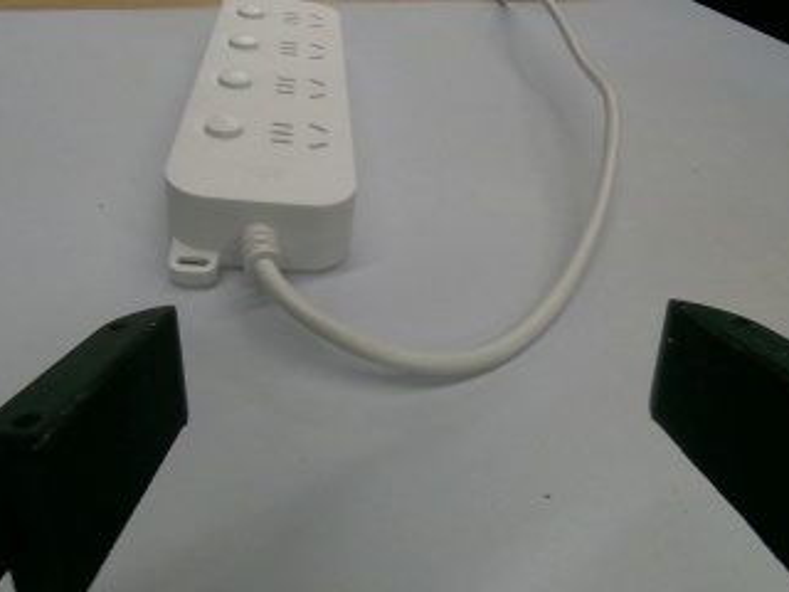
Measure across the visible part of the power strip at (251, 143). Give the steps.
True span: about 6.6 cm
Opposite edges: (176, 143), (351, 143)
Span in pixels = 351 - 176 = 175 px
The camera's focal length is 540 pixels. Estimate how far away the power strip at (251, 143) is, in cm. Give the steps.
Depth = focal length * true span / span in pixels = 540 * 6.6 / 175 = 20.4 cm
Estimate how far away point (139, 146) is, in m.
0.244
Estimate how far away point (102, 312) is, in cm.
17.6
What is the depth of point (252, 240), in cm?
17.9
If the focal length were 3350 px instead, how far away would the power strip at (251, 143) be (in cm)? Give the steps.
Depth = focal length * true span / span in pixels = 3350 * 6.6 / 175 = 126.3 cm
